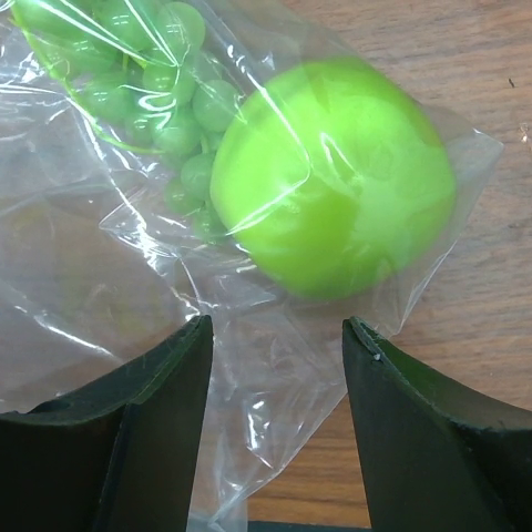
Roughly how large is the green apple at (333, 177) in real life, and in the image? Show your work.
Actual span ≈ 7.8 cm
Edge pixels: (244, 248), (421, 108)
Span in pixels = sqrt((421 - 244)^2 + (248 - 108)^2) = 226 px
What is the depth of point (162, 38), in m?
0.169
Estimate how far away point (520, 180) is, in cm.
18.2
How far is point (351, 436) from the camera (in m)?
0.229
